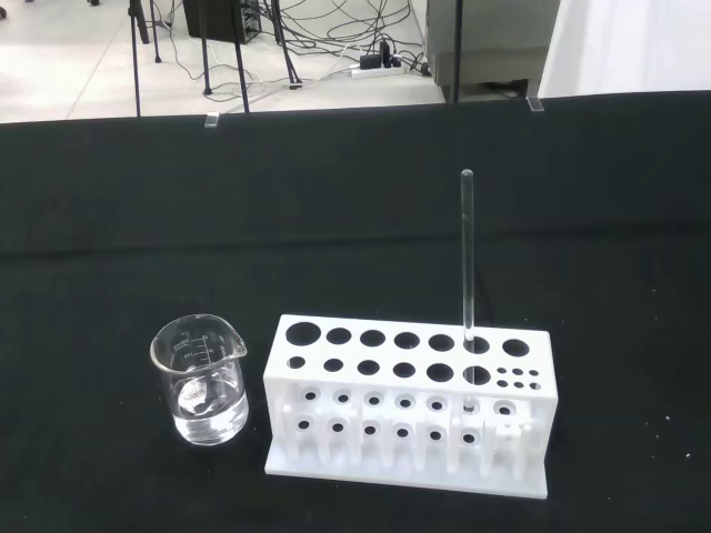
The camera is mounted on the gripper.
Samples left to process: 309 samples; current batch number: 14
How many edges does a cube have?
A cube has 12 edges.
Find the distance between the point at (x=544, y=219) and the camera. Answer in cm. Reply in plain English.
Around 83.6cm.
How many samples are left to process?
309 samples
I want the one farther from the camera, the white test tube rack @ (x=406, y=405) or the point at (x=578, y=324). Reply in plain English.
It would be the point at (x=578, y=324).
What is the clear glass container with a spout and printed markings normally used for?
Holding and mixing liquids
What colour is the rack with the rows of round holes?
The rack is white.
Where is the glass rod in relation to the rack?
The glass rod is standing upright in one of the holes of the rack.
